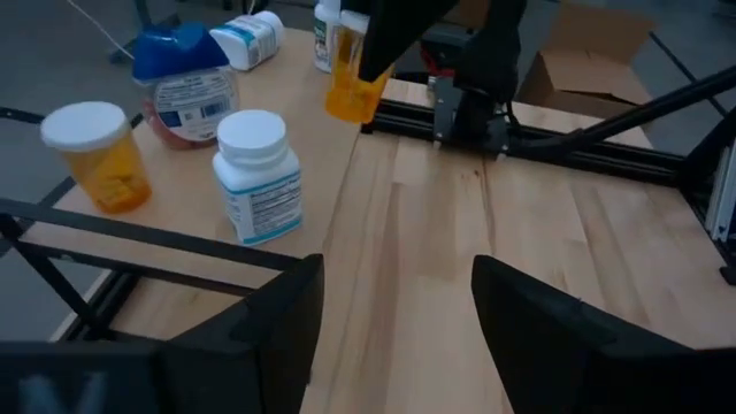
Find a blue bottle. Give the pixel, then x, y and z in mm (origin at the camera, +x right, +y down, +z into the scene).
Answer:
(183, 85), at (-143, -95, 283)

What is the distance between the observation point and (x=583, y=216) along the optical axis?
21.44 inches

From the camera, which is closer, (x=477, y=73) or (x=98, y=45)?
(x=477, y=73)

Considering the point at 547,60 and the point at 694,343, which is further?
the point at 547,60

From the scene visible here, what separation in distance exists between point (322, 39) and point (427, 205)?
0.250 meters

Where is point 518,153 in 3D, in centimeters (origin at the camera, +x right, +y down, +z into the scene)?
(24.5, -9.5, 61.8)

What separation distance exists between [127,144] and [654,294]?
58.2cm

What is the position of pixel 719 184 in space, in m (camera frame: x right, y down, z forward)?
(0.525, -0.039, 0.555)

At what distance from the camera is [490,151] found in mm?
600

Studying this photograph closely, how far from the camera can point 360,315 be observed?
15.56 inches

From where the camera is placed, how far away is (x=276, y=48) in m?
0.449

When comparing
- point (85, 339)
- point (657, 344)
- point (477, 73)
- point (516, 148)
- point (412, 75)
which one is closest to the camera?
point (657, 344)

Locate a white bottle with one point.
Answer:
(259,173)

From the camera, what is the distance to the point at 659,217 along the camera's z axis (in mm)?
564

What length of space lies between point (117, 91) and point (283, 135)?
93.15 inches

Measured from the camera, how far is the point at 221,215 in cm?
27.6

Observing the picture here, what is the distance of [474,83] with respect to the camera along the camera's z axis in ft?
1.828

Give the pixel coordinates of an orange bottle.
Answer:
(98, 155)

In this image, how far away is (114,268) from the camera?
249mm

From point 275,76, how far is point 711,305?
60.0 centimetres
